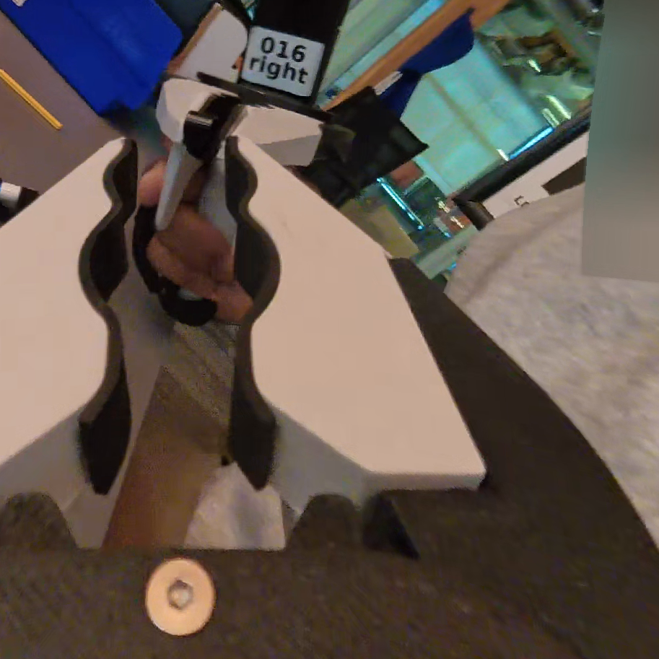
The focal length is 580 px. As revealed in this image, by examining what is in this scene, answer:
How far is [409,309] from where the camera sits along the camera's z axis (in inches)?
3.63

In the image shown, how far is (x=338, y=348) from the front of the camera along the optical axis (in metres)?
0.084

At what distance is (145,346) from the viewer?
29.6 centimetres

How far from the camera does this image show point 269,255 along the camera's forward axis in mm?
98

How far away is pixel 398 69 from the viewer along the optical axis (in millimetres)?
2667

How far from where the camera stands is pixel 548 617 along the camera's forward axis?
6.6 centimetres

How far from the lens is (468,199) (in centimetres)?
80.5

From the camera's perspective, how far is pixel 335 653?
0.055m

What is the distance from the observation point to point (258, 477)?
0.084m
